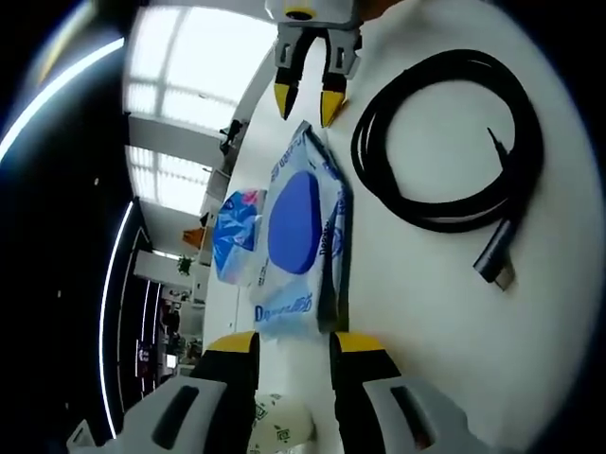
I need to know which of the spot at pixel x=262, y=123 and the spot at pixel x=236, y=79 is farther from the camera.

the spot at pixel x=236, y=79

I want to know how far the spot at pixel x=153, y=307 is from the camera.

377.9 centimeters

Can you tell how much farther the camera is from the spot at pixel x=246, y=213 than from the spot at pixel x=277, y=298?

11.4 centimeters

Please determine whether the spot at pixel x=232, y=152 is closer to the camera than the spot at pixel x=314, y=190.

no

